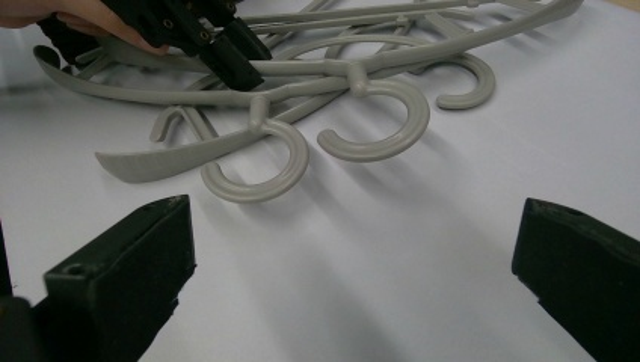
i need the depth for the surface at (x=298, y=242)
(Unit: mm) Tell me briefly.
The surface at (x=298, y=242) sits about 190 mm away.
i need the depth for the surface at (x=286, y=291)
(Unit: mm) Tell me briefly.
The surface at (x=286, y=291) sits about 174 mm away.
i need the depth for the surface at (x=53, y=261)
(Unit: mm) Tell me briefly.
The surface at (x=53, y=261) sits about 197 mm away.
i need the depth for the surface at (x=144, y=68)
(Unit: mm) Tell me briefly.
The surface at (x=144, y=68) sits about 302 mm away.
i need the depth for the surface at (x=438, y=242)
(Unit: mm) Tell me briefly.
The surface at (x=438, y=242) sits about 183 mm away.
